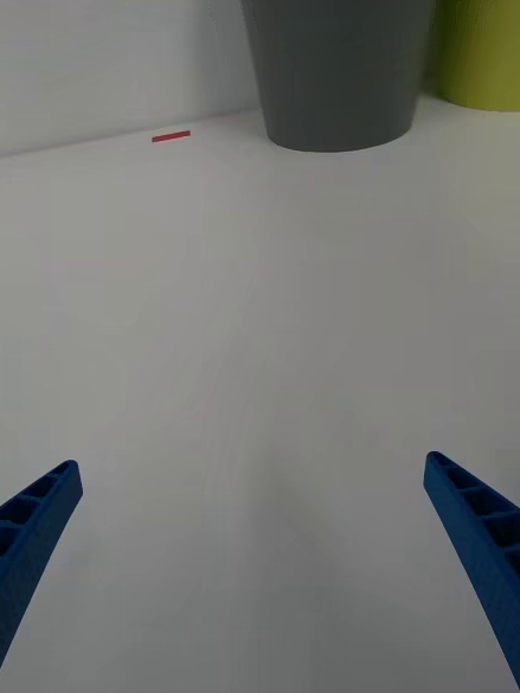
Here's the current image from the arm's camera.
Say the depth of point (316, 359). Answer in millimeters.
~241 millimeters
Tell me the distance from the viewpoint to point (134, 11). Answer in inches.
~19.3 inches
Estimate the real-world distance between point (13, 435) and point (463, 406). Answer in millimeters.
~211 millimeters
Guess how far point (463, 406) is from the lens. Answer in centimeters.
~20.4 centimeters
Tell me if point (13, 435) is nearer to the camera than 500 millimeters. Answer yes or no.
yes
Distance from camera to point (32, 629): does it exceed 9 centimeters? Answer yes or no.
yes
